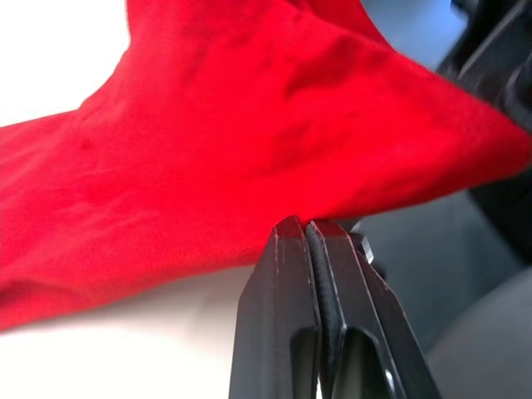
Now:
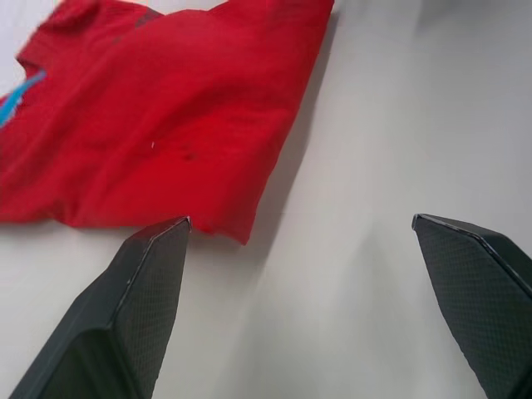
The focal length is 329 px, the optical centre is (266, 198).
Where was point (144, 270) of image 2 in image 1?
on the gripper
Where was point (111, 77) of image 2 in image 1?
out of view
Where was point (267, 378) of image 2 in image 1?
out of view
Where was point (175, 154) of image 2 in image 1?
out of view
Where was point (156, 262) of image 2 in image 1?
on the gripper
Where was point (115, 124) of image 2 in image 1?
out of view
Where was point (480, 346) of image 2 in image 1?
on the gripper
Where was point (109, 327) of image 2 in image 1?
on the gripper
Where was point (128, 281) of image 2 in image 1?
on the gripper
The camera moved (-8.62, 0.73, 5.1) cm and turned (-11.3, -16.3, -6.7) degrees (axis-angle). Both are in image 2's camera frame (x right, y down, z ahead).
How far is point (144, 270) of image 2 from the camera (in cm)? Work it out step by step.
Match in image 1: it moves with the camera, so can't triangulate
Depth by eye ≈ 6.5 cm
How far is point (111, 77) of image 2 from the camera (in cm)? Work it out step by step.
Match in image 1: out of view, so can't triangulate
Depth by eye ≈ 17.4 cm
